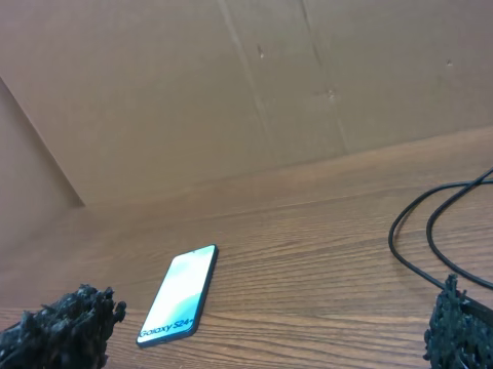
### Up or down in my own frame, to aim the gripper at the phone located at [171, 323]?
Down.

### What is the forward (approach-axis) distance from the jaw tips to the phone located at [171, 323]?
209 mm.

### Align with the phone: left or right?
Left.

